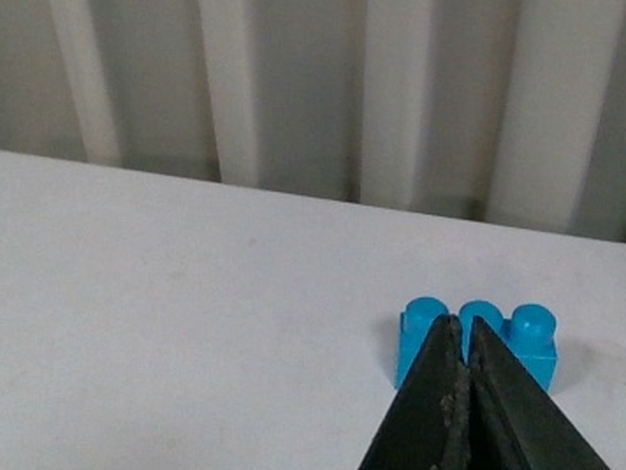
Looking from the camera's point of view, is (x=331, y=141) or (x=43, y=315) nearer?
(x=43, y=315)

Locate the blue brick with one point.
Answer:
(505, 331)

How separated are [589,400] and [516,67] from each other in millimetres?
280

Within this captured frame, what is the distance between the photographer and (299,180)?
0.709m

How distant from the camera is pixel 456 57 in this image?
590 millimetres

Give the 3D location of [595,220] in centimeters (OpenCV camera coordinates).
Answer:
(27.1, -1.3, 65.2)

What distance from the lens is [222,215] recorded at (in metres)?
0.615

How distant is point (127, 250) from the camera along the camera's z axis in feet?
1.913

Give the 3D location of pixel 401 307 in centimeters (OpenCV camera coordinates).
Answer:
(6.6, 5.3, 51.8)

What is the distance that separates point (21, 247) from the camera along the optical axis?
0.592 m

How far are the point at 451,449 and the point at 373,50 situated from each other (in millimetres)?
557

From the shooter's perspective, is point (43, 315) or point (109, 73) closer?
point (43, 315)

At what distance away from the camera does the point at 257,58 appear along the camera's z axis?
0.608 meters

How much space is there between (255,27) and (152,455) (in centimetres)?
34.7

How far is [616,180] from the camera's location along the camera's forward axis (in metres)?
0.627

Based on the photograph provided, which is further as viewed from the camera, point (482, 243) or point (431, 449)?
point (482, 243)

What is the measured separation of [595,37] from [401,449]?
0.532 meters

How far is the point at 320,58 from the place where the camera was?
0.639m
